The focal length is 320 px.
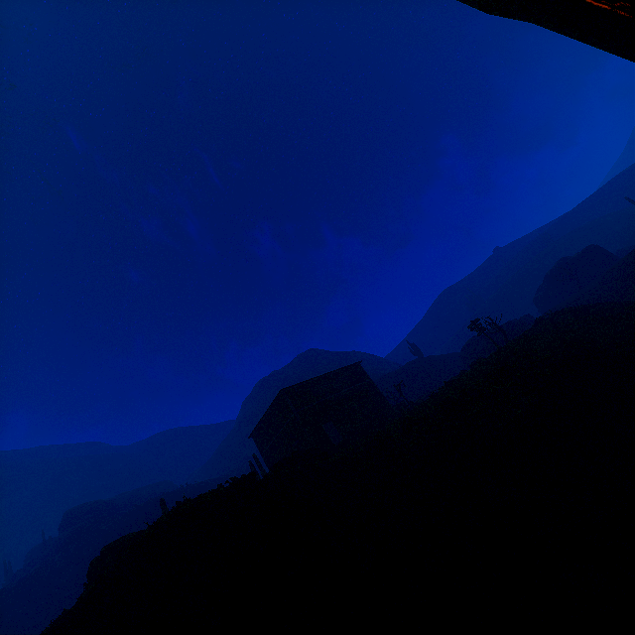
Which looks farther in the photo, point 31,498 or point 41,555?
point 31,498

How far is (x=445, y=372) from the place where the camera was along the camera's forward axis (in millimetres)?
47250

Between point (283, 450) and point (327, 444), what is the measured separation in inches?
192

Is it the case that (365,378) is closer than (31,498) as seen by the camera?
Yes

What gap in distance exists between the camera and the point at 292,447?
85.9ft

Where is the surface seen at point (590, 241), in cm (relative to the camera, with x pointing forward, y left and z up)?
(6112, -5262, 1461)

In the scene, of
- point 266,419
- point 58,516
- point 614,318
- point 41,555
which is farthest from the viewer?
point 58,516

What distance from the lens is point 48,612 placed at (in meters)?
34.4

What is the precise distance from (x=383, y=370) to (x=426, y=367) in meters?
16.4

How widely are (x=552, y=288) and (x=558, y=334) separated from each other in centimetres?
3572

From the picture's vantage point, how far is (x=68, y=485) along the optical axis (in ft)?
262

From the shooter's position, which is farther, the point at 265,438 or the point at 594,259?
the point at 594,259

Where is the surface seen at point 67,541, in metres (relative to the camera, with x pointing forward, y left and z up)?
(43.66, 34.31, -30.76)

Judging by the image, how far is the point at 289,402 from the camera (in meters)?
25.6

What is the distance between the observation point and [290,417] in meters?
25.8

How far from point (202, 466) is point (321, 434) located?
2380 inches

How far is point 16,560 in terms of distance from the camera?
57.1 meters

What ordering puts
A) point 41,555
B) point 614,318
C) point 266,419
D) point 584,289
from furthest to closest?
point 41,555
point 584,289
point 266,419
point 614,318

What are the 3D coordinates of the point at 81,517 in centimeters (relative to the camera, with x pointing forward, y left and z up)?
(4797, 3560, -3021)

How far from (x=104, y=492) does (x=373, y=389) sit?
81.2 m

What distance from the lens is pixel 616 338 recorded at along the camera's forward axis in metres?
15.6

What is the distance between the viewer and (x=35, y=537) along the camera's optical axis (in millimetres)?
61125

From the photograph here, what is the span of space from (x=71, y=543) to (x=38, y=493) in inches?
1872
